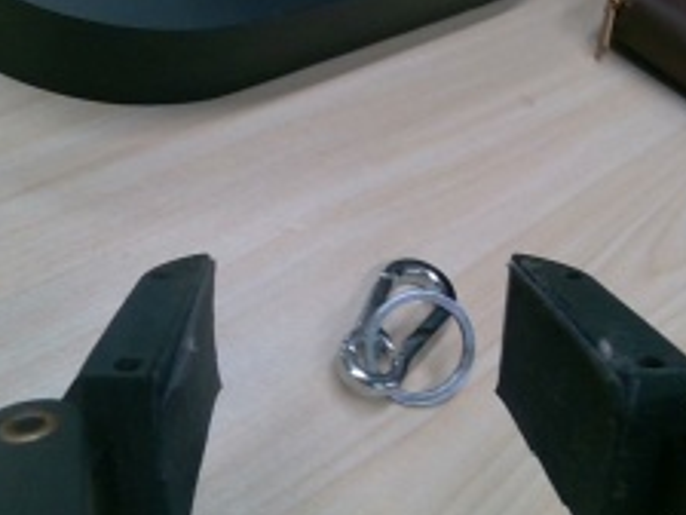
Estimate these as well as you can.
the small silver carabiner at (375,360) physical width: 3.3 centimetres
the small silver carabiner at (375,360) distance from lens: 17.5 centimetres
